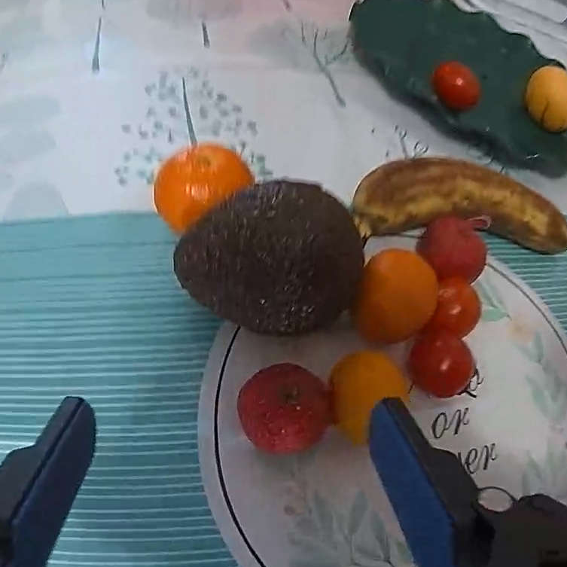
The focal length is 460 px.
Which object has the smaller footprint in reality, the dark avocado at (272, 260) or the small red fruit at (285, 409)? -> the small red fruit
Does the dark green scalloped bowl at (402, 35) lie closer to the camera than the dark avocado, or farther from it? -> farther
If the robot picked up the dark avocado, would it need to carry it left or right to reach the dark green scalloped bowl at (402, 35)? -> right
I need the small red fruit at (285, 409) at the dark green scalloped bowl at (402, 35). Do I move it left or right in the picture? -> right
